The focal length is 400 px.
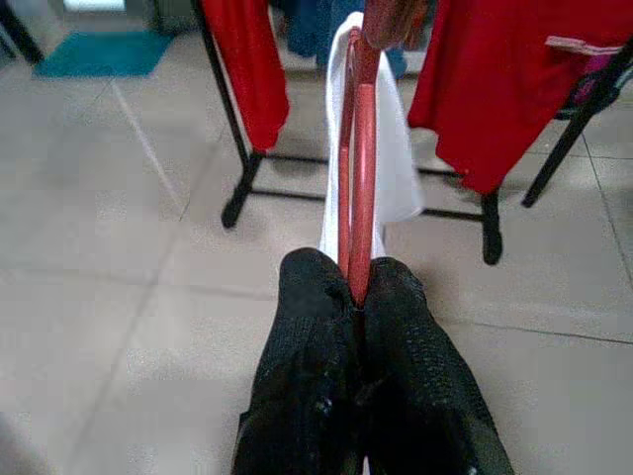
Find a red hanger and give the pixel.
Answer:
(360,168)

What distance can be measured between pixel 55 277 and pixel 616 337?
1268 mm

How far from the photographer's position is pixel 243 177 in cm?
107.8

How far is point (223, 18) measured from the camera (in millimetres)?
693

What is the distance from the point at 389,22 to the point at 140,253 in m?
1.03

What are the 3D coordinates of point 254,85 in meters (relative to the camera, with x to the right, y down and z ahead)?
(-0.118, -0.278, 0.755)

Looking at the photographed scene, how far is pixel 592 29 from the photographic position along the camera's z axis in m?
0.52

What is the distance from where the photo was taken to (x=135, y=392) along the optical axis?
31.88 inches

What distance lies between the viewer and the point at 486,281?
35.07 inches

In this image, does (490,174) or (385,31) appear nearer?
(385,31)

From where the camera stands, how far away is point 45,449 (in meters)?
0.77

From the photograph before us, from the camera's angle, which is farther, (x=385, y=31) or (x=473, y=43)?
(x=473, y=43)

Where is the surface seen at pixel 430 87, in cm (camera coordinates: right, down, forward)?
(23.0, -29.7, 81.6)

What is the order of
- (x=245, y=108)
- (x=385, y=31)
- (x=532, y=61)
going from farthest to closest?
(x=245, y=108)
(x=532, y=61)
(x=385, y=31)

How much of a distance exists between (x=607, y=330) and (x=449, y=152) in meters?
0.49

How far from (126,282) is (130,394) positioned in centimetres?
26.4

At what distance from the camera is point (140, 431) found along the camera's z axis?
768 millimetres

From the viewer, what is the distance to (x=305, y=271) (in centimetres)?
8.0
